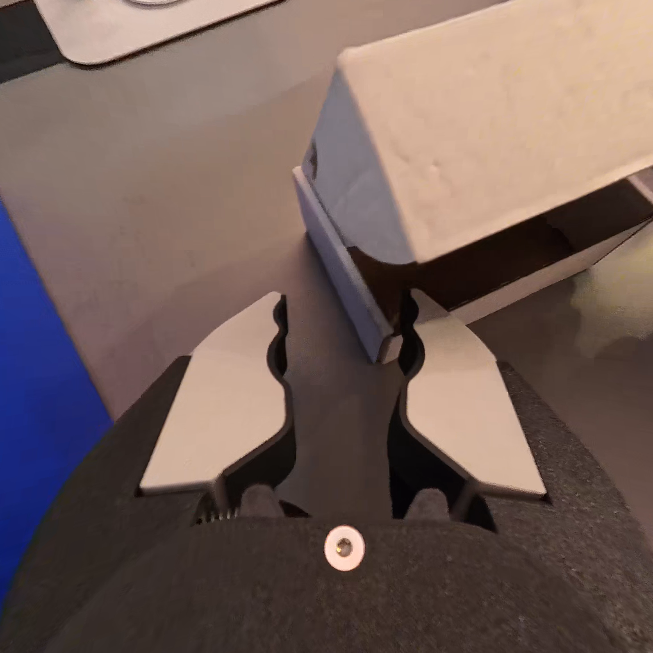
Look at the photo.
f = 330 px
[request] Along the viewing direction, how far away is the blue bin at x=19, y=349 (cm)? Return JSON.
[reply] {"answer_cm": 14.6}
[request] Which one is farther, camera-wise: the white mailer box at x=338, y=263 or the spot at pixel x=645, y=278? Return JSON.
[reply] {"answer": "spot at pixel x=645, y=278"}
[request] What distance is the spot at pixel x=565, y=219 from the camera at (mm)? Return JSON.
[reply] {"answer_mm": 194}
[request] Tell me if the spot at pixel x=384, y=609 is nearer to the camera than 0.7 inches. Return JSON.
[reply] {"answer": false}
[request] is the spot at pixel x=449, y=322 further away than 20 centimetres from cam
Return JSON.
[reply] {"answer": false}
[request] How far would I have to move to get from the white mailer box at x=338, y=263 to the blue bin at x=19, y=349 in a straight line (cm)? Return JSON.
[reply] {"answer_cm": 14.0}
